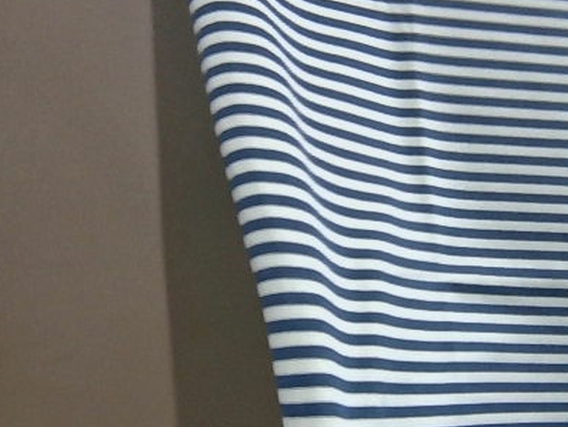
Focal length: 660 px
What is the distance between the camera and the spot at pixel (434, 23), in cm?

Its depth is about 28.1 cm.

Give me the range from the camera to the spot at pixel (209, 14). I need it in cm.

Roughly 22.7 cm from the viewpoint.

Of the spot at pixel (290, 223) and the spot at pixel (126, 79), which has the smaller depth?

The spot at pixel (290, 223), I think.

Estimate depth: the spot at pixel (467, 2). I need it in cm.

It's roughly 28.3 cm from the lens.

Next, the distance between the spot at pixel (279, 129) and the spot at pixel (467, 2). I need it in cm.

Best guess: 12.4 cm.

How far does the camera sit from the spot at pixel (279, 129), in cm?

I'd say 21.0 cm.

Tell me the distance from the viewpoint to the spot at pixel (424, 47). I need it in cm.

Close to 27.9 cm.

